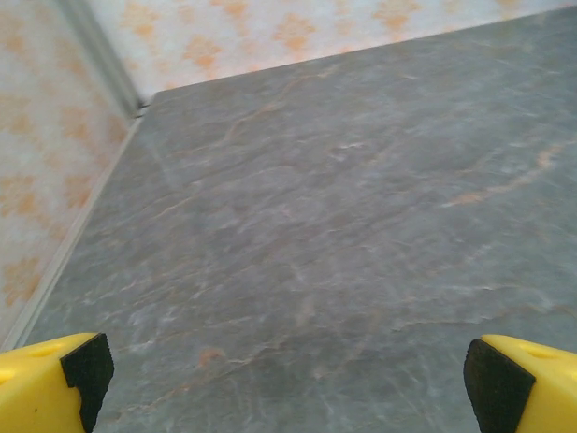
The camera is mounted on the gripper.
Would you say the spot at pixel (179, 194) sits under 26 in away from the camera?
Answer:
Yes.
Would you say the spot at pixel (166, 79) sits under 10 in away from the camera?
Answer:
No.
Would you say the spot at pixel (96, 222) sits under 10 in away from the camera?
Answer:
No.
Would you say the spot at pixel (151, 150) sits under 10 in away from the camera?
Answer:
No.
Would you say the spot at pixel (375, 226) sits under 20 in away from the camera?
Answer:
Yes.
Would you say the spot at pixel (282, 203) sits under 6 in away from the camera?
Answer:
No.
